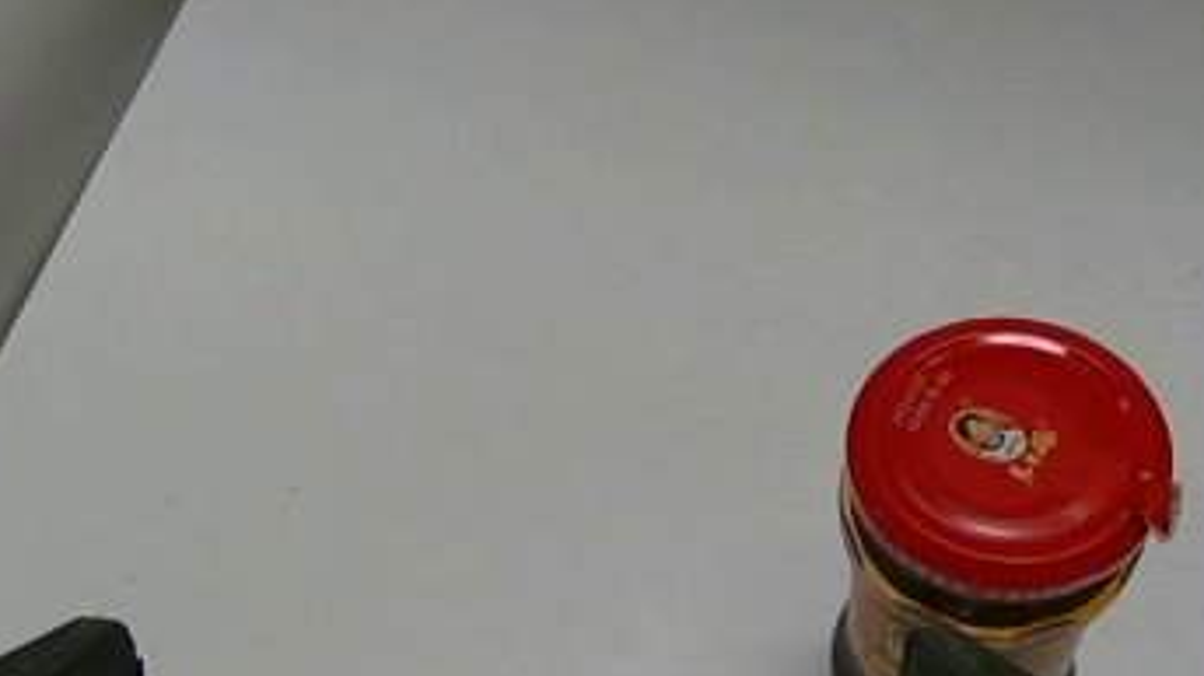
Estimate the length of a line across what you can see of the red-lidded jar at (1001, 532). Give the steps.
Real size: about 6.0 cm
Endpoints: (846, 525), (1151, 539)
Size in pixels = sqrt((1151 - 846)^2 + (539 - 525)^2) = 305 px
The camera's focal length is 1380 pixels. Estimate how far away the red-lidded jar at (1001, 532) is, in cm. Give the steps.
Distance from the camera = focal length * real size / size in pixels = 1380 * 6.0 / 305 = 27.1 cm
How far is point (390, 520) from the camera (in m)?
0.458
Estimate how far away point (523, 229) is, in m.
0.513
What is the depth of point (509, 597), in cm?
43.6
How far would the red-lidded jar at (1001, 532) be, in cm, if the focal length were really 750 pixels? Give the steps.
Distance from the camera = focal length * real size / size in pixels = 750 * 6.0 / 305 = 14.8 cm
